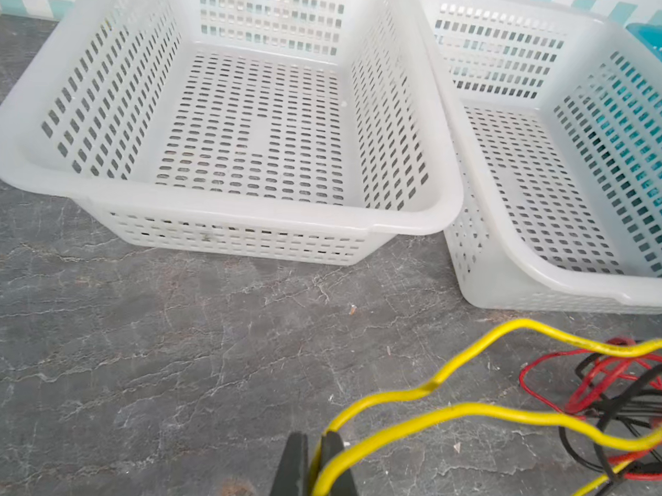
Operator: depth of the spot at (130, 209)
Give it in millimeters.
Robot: about 163 mm
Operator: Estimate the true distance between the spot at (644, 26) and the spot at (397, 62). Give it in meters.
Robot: about 0.350 m
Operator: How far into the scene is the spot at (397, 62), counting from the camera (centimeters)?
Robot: about 31.1 cm
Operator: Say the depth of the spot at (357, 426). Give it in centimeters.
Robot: about 23.3 cm
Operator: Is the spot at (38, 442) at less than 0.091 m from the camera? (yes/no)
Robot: no
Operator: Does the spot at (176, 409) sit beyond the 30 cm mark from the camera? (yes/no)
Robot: no
